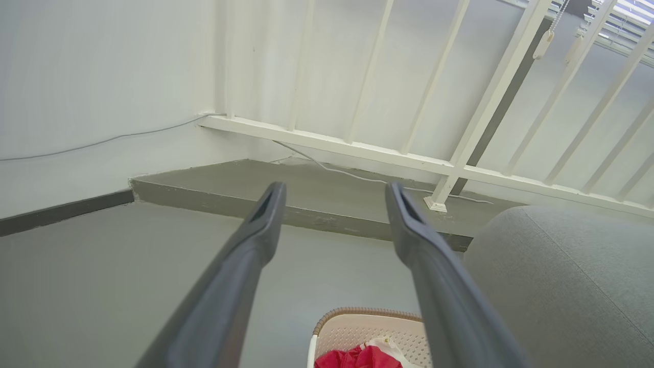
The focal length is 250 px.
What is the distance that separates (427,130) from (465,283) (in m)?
1.098

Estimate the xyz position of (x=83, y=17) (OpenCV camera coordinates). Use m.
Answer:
(-0.494, -0.325, 0.475)

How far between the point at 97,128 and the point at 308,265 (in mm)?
636

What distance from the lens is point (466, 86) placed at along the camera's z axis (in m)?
0.971

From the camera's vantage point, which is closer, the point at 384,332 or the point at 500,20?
the point at 384,332

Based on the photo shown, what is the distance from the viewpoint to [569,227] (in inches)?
19.74

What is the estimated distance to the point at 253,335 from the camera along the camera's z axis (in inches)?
20.10

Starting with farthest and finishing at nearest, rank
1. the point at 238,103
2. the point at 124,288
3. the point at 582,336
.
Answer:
the point at 238,103
the point at 124,288
the point at 582,336

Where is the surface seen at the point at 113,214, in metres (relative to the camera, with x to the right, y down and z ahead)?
(-0.604, 0.108, 0.692)

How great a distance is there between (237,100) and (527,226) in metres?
0.866

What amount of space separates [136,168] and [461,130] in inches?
46.93

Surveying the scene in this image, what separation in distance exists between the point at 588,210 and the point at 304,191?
1.166 metres

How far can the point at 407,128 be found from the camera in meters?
1.056

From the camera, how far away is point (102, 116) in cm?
58.5

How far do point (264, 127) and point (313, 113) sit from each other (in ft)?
0.946

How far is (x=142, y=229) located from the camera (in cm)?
67.4

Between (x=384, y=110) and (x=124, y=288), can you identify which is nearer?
(x=124, y=288)

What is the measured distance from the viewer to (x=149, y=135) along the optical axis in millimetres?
687

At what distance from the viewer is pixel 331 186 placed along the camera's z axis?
3.049 feet

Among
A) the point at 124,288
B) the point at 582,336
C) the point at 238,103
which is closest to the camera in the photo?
the point at 582,336

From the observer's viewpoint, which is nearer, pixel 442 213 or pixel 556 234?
pixel 556 234

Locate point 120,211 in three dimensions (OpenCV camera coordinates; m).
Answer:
(-0.594, 0.102, 0.707)

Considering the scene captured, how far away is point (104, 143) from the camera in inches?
24.29
